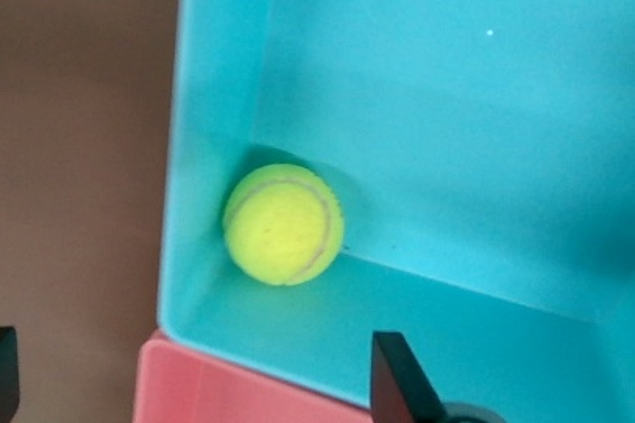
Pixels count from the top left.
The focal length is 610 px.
gripper lateral delta to the ball at (x=281, y=225): right 3.3 cm
the ball at (x=281, y=225) approach depth from the gripper tips: 14.2 cm
